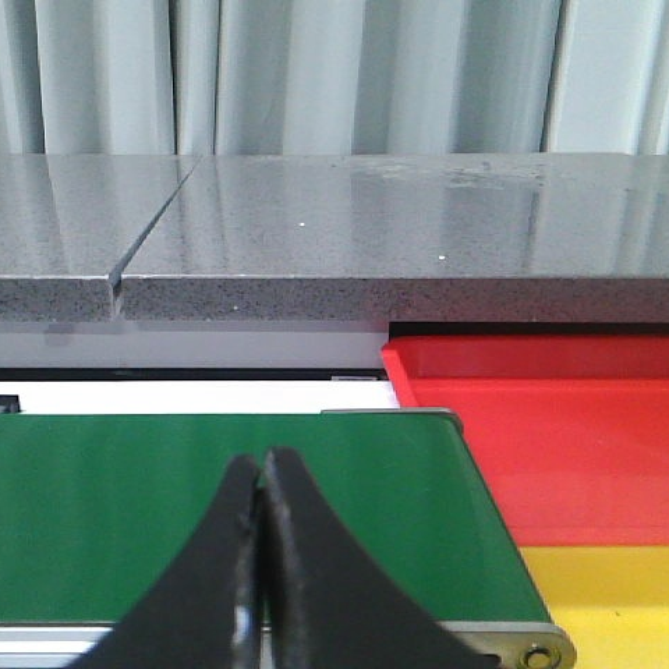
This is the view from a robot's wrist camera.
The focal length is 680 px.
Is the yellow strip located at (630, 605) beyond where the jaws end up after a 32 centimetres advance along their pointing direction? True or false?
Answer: False.
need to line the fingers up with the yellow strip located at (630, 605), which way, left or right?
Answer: Right, as far as I can tell.
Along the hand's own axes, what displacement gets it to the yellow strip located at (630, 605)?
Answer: Move the gripper 18.1 centimetres right, 18.3 centimetres down and 17.5 centimetres forward.
